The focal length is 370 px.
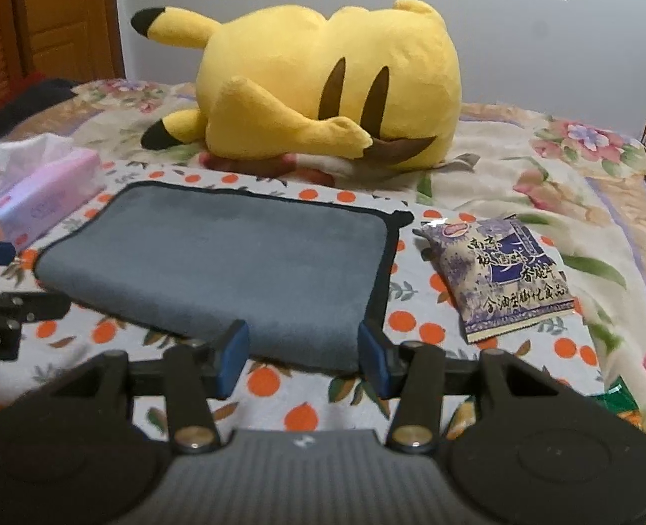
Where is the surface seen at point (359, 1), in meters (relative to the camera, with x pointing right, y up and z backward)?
(0.158, 1.024, -1.200)

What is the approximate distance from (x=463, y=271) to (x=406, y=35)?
1.003 feet

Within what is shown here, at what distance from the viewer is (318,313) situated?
24.6 cm

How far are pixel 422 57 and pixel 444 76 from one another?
36mm

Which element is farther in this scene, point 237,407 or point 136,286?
point 136,286

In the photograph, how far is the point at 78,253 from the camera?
0.278 meters

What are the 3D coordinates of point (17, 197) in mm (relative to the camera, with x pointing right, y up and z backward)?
(-321, 64, -289)

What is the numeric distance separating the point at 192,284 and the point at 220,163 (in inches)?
11.33

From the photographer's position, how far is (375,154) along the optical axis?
44.7cm

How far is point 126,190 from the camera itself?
38.2 cm

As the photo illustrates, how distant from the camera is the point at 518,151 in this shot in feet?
1.884

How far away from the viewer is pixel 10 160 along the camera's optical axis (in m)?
0.279

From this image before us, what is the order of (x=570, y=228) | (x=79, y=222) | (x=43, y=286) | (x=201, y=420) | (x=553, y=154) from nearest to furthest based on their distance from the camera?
(x=201, y=420) → (x=43, y=286) → (x=79, y=222) → (x=570, y=228) → (x=553, y=154)

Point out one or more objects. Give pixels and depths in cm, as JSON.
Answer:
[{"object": "purple snack packet", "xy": [499, 273], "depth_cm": 27.4}]

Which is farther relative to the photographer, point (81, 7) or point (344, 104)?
point (81, 7)

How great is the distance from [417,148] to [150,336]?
0.374 m

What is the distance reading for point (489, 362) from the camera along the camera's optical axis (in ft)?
0.275

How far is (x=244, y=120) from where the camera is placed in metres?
0.405
